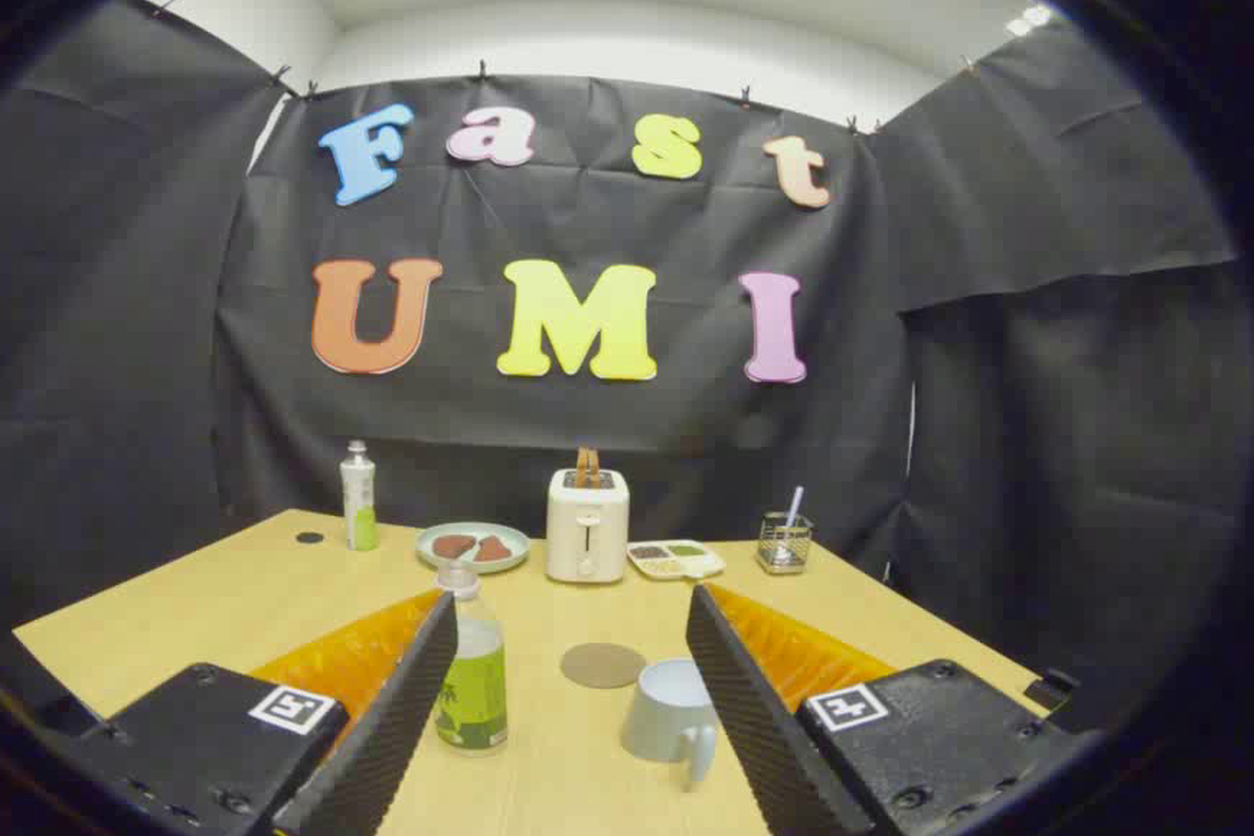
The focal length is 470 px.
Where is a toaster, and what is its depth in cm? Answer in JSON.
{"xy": [585, 525], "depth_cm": 66.1}
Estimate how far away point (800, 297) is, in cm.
102.5
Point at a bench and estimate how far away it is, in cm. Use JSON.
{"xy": [219, 603], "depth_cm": 40.8}
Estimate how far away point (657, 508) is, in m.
0.97
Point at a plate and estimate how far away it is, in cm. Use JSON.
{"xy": [476, 529], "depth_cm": 85.5}
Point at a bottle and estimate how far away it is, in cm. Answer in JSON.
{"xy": [472, 668], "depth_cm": 24.3}
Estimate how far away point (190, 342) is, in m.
0.77
